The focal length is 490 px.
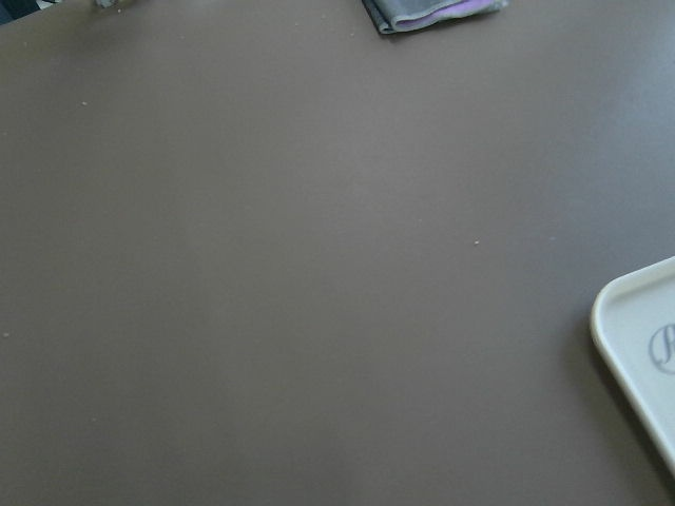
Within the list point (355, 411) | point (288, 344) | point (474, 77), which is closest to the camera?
point (355, 411)

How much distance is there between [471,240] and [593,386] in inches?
4.64

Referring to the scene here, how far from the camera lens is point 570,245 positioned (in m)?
0.34

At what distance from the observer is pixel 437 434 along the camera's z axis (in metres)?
0.28

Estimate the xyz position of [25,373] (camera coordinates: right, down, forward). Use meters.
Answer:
(-0.206, 0.081, 0.320)

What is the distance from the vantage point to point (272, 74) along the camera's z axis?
0.44m

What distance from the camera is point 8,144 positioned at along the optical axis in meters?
0.42

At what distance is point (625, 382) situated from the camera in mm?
276

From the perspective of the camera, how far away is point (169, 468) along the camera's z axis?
0.29 metres

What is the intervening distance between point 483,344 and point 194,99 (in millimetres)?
315

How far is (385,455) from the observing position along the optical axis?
0.28 meters

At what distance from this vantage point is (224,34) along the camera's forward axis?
46.9 cm

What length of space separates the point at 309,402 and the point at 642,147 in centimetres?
31.2

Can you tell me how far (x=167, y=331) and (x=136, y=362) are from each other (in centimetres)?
2.7

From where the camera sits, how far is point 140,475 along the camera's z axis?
28.5 centimetres

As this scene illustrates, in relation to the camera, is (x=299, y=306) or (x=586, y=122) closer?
(x=299, y=306)

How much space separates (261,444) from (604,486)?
0.634 feet

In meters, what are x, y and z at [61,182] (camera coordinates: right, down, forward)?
(-0.225, -0.056, 0.395)

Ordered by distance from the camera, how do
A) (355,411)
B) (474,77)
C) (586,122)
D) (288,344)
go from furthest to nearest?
(474,77), (586,122), (288,344), (355,411)

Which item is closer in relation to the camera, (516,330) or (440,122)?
(516,330)

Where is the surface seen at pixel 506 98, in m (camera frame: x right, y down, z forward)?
(0.139, -0.127, 0.404)

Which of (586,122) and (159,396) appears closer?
(159,396)

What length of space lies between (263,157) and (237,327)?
0.14 metres
